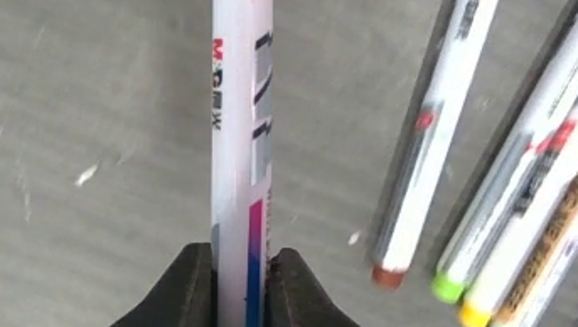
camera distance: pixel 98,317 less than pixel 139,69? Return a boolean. false
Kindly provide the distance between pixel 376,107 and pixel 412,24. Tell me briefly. roughly 24 mm
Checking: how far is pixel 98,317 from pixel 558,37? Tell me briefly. About 154 mm.
